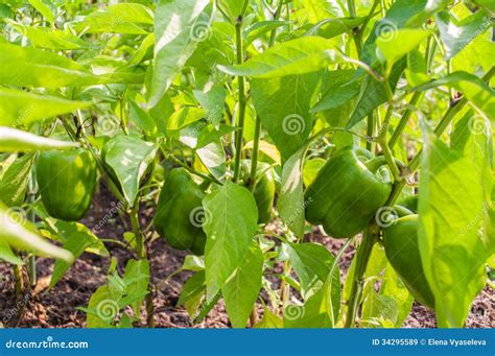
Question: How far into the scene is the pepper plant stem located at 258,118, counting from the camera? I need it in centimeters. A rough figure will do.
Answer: 109 centimeters

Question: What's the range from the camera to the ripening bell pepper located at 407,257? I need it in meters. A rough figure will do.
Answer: 1.00 meters

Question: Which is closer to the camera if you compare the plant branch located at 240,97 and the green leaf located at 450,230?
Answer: the green leaf

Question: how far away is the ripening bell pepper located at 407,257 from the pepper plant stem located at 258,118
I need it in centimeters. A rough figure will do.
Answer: 23 centimeters

